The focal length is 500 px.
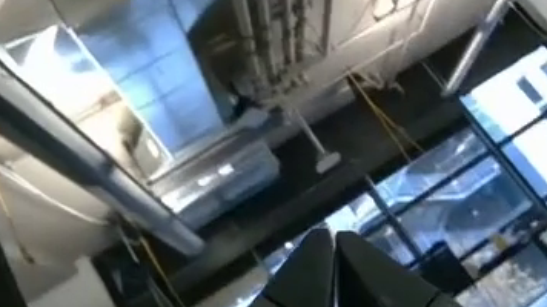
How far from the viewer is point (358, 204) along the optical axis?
4759 mm

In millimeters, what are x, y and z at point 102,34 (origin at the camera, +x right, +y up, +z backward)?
(-733, 511, -2187)

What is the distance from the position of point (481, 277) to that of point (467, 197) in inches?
28.83

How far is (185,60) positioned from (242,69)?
1.05 metres

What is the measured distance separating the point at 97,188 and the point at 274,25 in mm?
1625

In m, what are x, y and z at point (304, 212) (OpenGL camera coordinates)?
(0.311, -0.573, -4.826)

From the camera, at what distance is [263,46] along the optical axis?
11.689 ft

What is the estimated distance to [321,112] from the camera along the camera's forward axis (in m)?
5.00

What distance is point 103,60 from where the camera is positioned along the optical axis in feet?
7.67

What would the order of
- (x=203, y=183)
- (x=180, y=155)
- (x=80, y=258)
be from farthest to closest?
(x=80, y=258) > (x=203, y=183) > (x=180, y=155)

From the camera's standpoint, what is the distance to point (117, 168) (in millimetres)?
2695

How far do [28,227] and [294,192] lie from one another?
91.48 inches

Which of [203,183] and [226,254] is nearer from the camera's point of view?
[203,183]

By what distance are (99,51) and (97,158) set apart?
52.0 cm

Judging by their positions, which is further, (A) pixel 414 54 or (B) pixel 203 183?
(A) pixel 414 54

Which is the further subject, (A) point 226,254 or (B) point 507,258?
(A) point 226,254

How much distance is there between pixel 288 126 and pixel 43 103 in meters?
3.11

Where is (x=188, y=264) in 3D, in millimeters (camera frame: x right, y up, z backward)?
(-814, -1073, -4824)

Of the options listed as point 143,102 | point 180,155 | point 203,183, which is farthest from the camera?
point 203,183

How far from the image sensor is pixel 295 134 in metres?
5.07

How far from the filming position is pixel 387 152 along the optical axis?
4.85 m

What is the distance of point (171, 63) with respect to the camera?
2602 millimetres

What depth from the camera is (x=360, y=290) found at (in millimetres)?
81
